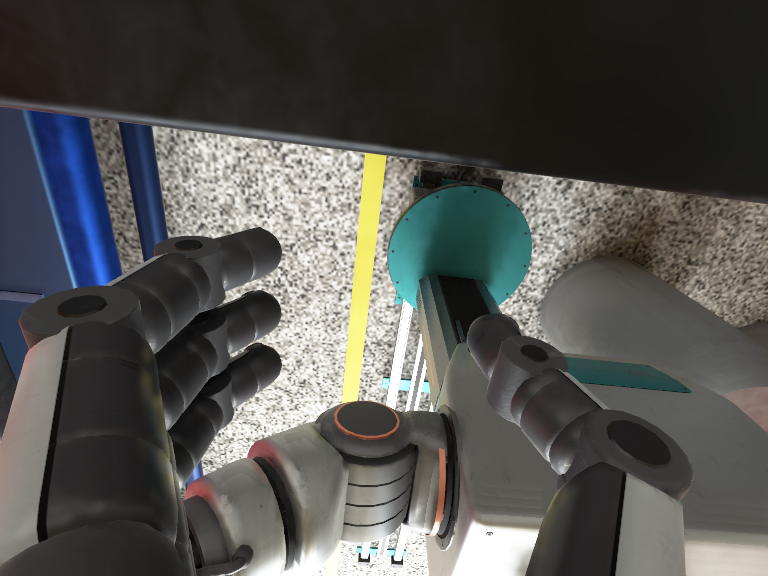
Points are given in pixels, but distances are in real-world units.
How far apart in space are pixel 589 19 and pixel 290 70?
0.987ft

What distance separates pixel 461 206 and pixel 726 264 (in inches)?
44.75

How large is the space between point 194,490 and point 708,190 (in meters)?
0.614

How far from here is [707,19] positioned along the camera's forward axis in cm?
36.6

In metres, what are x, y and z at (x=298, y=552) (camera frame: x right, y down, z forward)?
(-0.065, 0.201, 0.285)

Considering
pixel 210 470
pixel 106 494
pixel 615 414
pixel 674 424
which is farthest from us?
pixel 210 470

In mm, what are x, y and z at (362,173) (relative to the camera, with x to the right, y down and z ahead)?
(-72, -385, 1259)

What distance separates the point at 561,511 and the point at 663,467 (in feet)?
0.084

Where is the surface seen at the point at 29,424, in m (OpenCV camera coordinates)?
(-0.044, 0.017, 0.047)

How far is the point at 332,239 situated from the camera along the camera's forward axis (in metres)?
1.365

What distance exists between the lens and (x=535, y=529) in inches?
11.21

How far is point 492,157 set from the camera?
42.5cm

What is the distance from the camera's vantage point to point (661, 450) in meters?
0.081

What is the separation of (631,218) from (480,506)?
4.522 feet

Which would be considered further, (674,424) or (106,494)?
(674,424)

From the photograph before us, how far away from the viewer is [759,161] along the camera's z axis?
42.7cm

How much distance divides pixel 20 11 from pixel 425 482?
598mm

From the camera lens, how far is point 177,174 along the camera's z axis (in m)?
1.260

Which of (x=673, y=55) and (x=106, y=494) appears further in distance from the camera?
(x=673, y=55)

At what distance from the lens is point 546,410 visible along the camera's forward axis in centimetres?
9.6

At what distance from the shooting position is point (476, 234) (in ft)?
3.591

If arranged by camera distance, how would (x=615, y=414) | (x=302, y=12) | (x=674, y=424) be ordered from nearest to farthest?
(x=615, y=414) < (x=302, y=12) < (x=674, y=424)

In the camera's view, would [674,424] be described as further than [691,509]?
Yes
